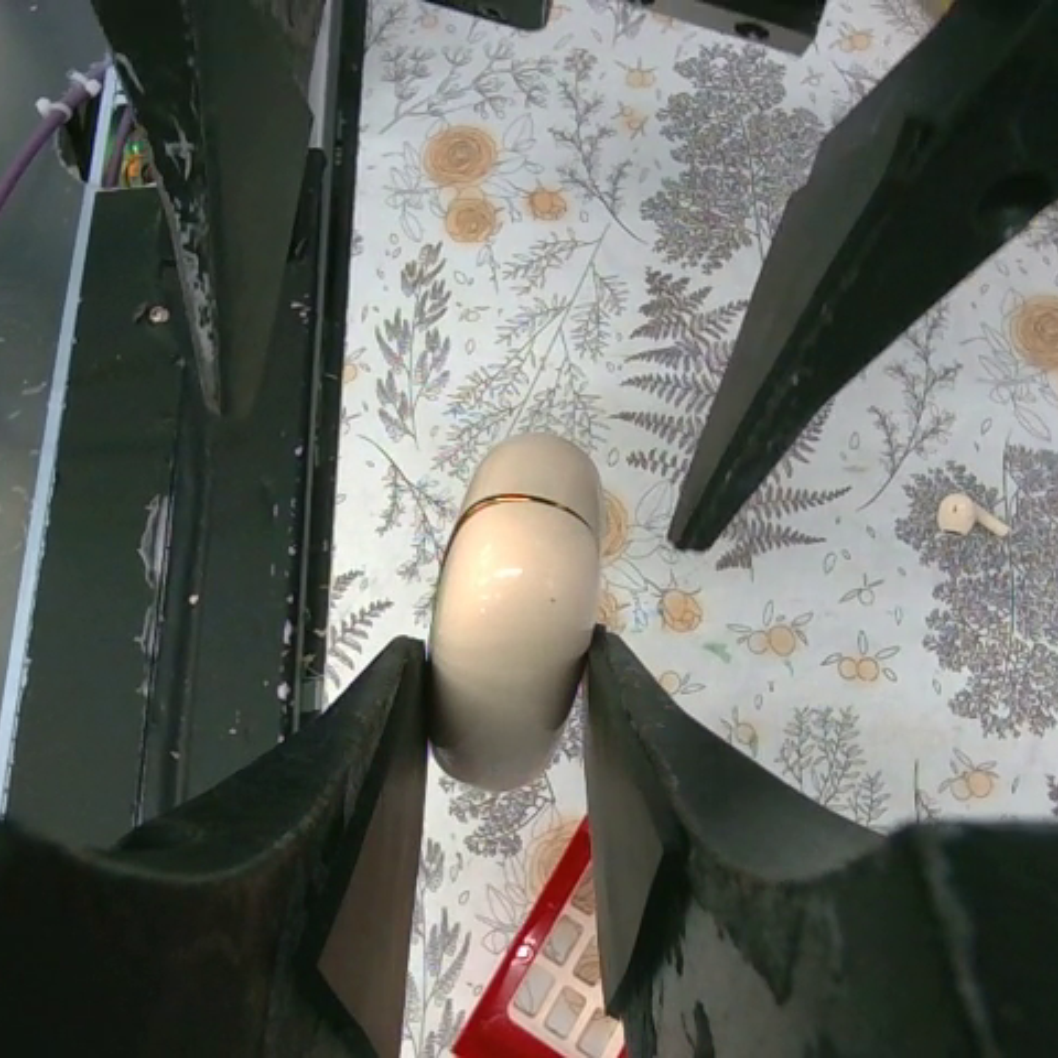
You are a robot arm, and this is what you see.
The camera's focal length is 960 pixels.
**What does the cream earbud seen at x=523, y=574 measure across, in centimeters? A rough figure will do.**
2 cm

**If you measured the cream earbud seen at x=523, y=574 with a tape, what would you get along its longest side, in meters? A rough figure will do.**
0.05 m

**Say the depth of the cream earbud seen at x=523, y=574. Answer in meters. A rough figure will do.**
0.13 m

